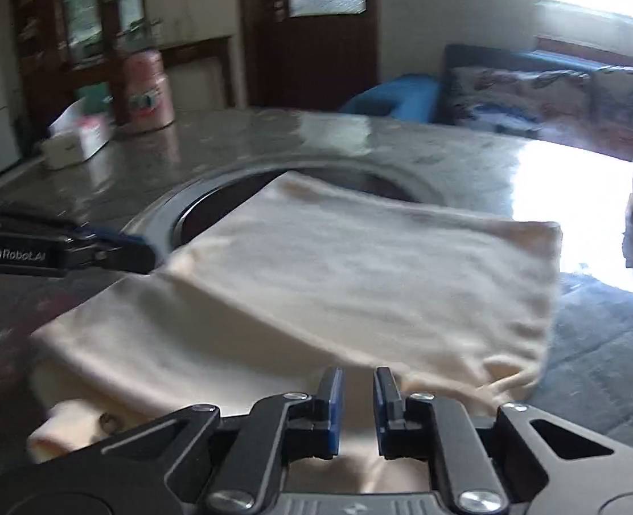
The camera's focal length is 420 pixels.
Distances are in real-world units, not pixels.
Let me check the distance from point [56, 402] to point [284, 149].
About 44.1 centimeters.
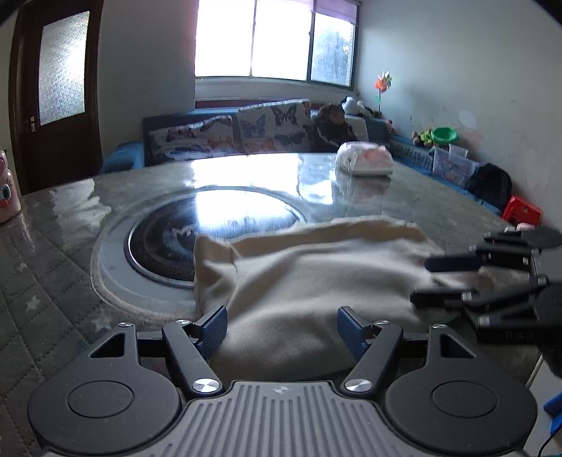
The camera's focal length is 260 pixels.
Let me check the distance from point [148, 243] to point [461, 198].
About 65.5 centimeters.
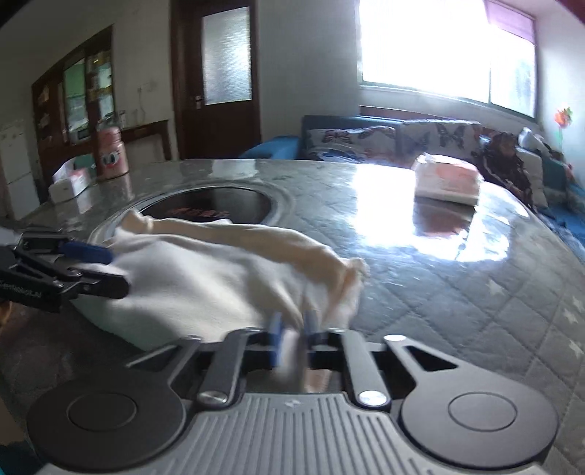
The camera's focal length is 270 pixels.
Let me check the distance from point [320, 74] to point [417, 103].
About 104.4 centimeters.
